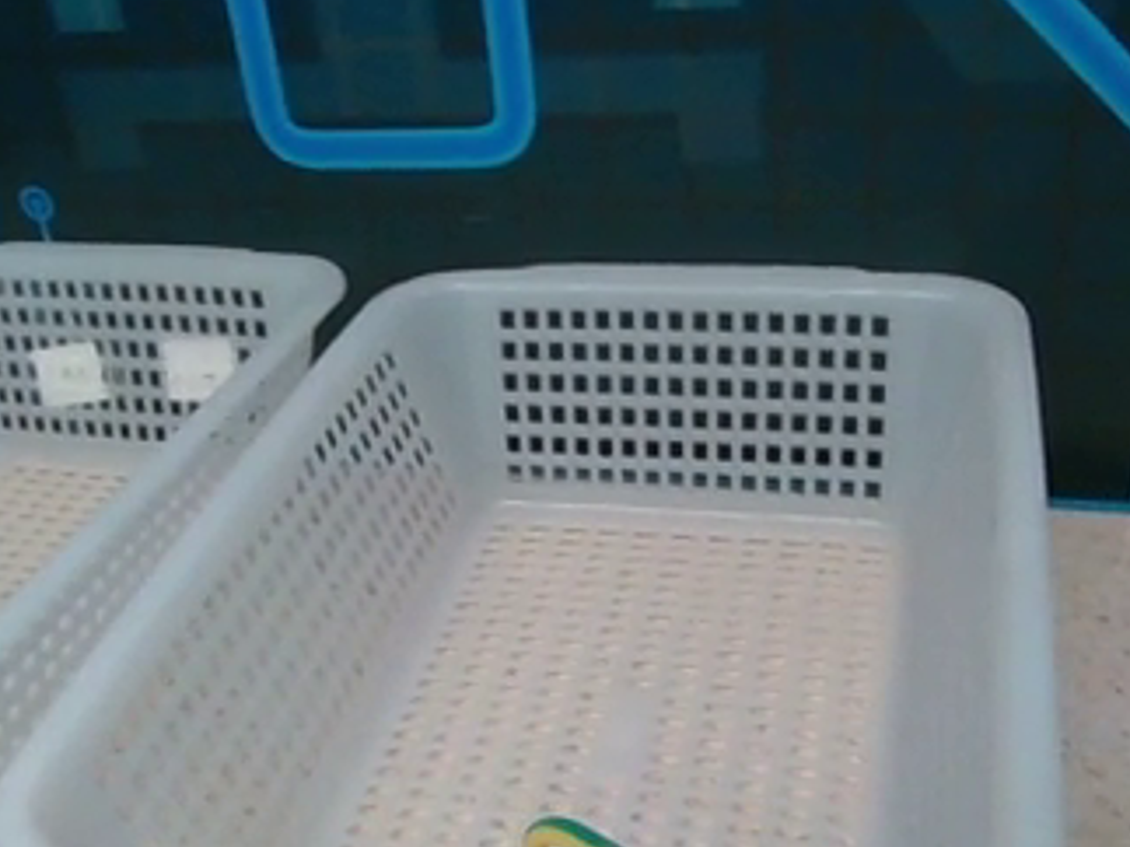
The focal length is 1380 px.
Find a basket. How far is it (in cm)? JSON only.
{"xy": [662, 558], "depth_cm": 57.5}
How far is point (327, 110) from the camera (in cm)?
60.0
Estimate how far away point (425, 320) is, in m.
0.579
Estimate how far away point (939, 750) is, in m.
0.407
